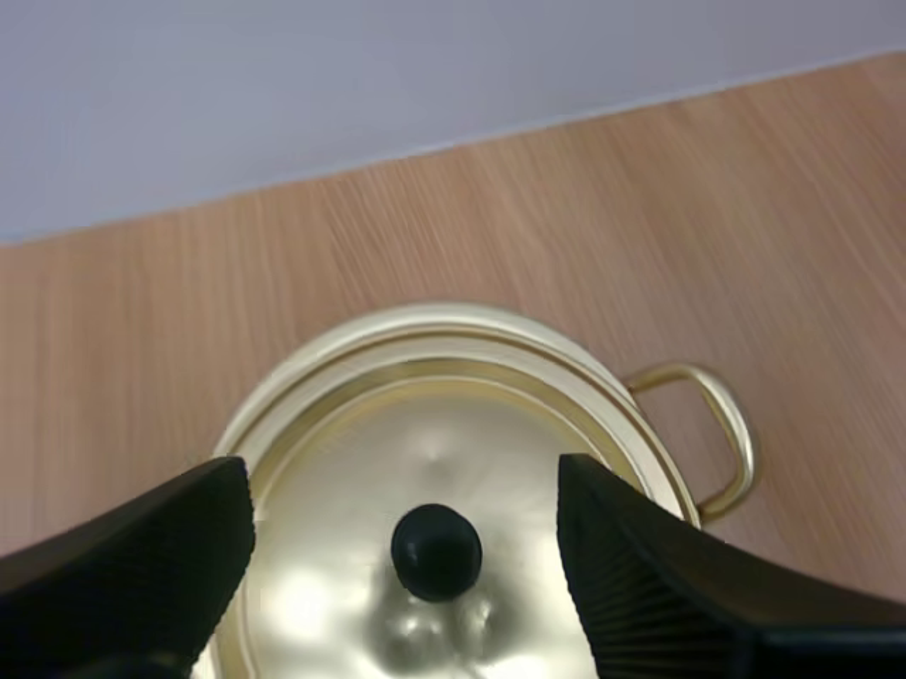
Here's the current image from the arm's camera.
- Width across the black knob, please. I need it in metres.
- 0.025 m
